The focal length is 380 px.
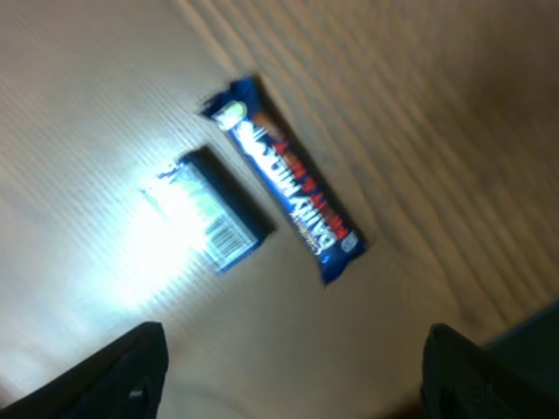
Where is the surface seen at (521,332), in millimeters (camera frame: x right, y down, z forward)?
(165, 84, 250)

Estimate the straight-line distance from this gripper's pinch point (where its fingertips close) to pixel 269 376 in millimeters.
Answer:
230

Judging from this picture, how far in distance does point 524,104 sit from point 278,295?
202 millimetres

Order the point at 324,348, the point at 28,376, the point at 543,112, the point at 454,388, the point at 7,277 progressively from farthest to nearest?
the point at 28,376
the point at 7,277
the point at 324,348
the point at 543,112
the point at 454,388

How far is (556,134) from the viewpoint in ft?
0.722

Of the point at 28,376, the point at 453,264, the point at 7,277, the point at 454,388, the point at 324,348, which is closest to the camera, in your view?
the point at 454,388

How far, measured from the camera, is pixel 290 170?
0.231 m

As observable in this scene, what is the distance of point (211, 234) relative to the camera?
24.8cm

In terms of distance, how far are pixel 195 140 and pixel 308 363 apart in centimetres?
18.8

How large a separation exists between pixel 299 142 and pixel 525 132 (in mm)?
138

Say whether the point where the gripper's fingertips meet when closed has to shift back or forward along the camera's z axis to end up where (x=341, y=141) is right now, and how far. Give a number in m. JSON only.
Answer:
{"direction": "forward", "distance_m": 0.146}

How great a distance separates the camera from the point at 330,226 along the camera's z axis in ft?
0.749

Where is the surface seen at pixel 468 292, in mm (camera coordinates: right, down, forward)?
(131, 58, 257)

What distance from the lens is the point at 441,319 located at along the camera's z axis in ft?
0.871

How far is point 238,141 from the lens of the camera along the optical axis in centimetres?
23.4

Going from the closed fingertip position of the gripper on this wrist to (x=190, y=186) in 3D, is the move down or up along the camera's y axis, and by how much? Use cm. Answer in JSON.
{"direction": "up", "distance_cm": 4.8}

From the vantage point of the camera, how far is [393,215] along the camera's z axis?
249 millimetres

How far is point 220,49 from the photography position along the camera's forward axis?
236 millimetres

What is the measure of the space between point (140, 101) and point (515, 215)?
0.840 feet

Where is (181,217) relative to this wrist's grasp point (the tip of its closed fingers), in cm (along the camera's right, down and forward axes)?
(-6.6, -2.9, 15.2)

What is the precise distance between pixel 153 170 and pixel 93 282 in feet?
0.356

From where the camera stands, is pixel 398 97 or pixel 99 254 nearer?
pixel 398 97

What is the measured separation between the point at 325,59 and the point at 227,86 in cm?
6.4

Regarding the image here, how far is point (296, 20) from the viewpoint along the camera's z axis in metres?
0.225

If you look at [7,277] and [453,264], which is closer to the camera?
[453,264]

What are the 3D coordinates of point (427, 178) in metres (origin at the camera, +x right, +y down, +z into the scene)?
(0.095, -0.020, 0.239)

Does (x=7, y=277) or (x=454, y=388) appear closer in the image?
(x=454, y=388)
